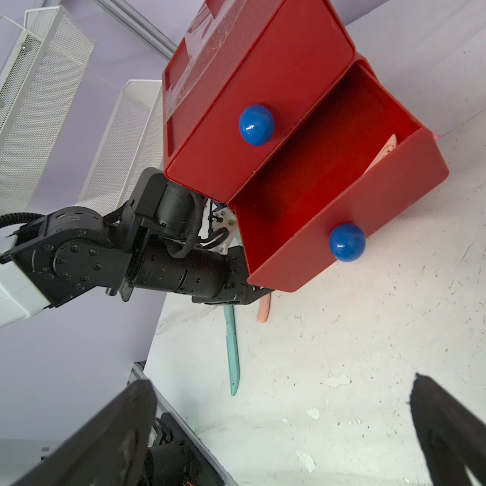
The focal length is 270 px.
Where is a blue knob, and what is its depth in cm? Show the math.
Location: (256, 120)
Edges: (239, 125), (273, 125)
Size in the image = 273 − 239 = 34 px
True size ≈ 2.9 cm
Distance from the camera = focal length × true size / size in the image = 270 × 2.9 / 34 = 23.0 cm
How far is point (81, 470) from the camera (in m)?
0.064
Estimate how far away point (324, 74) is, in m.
0.229
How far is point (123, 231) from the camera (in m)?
0.275
